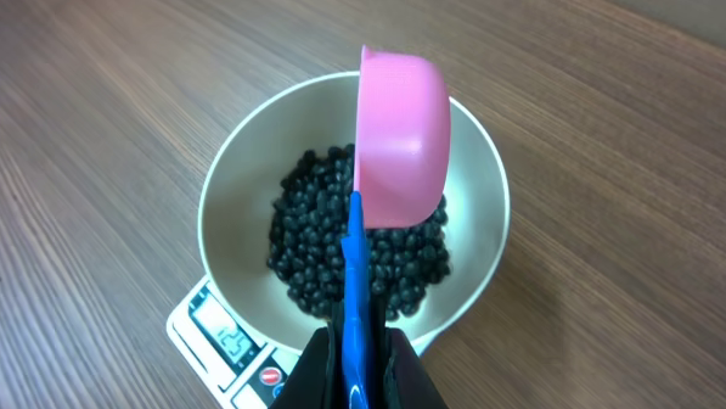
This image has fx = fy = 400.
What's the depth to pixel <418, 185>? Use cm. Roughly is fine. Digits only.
14
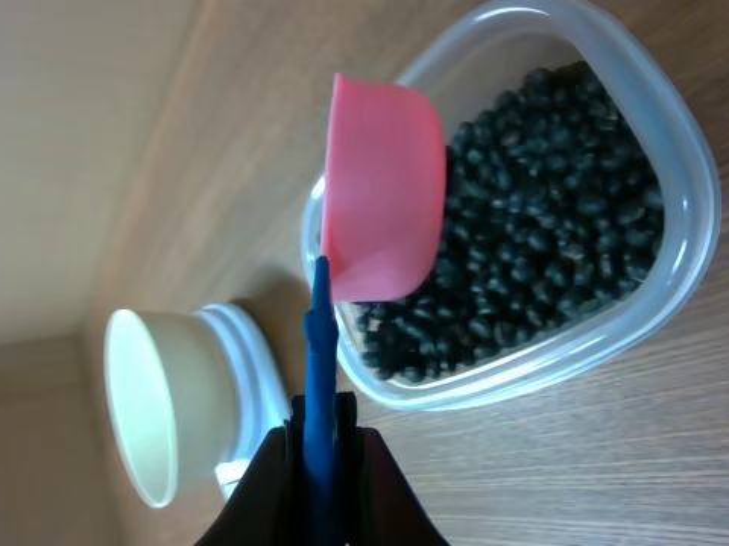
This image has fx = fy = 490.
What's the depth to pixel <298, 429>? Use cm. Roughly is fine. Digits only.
9
